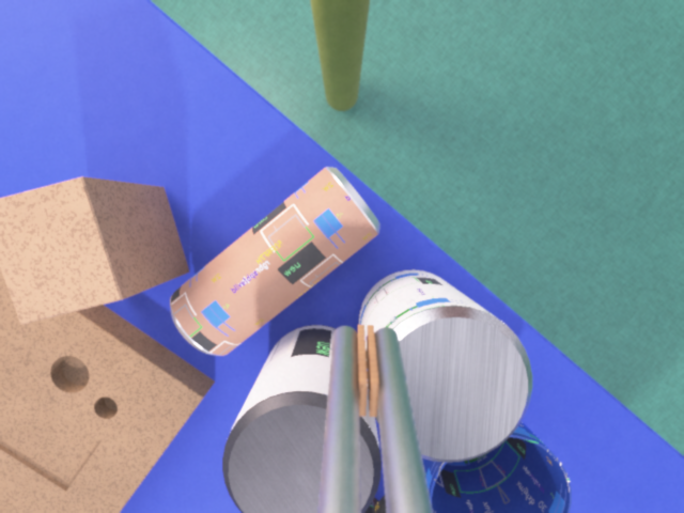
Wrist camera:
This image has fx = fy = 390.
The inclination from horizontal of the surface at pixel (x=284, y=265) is 10 deg.
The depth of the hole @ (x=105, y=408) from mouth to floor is 11 mm.
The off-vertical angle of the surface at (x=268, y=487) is 90 deg.
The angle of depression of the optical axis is 83 deg.
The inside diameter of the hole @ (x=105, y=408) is 16 mm.
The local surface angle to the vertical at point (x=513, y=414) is 89 deg.
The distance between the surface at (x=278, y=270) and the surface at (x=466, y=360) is 112 mm.
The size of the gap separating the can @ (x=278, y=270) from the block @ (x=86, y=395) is 35 mm.
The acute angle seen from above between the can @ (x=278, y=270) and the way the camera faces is 49 deg.
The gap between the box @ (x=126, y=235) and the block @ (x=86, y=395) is 16 mm.
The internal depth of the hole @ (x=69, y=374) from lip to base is 11 mm.
